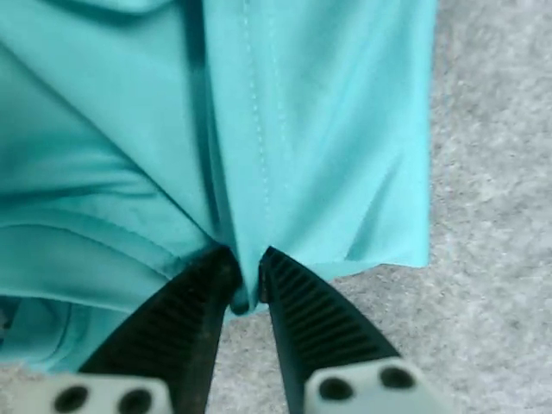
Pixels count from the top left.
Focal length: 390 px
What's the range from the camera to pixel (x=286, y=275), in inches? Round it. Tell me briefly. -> Along the camera's viewing axis, pixel (x=286, y=275) is 5 inches out.
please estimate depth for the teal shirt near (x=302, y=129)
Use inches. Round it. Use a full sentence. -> The picture puts the teal shirt near (x=302, y=129) at a depth of 5 inches.
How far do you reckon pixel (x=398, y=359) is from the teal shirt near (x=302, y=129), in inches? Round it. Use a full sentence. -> Taking depth into account, pixel (x=398, y=359) and the teal shirt near (x=302, y=129) are 3 inches apart.
